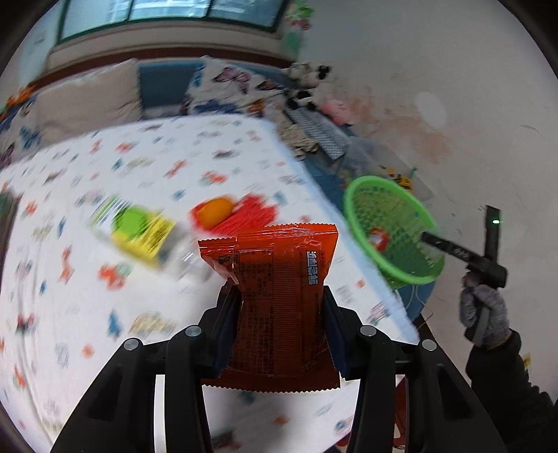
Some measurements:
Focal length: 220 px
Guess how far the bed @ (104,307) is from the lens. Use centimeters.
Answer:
It's about 17.2 centimeters away.
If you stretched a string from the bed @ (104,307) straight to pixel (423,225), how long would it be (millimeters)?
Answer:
They're about 630 millimeters apart.
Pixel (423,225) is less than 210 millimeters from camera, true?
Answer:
no
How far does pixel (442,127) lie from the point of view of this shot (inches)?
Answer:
Approximately 26.8 inches.
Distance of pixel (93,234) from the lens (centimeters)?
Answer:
Its depth is about 21.2 centimeters.
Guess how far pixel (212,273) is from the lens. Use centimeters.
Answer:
24.6 centimeters.
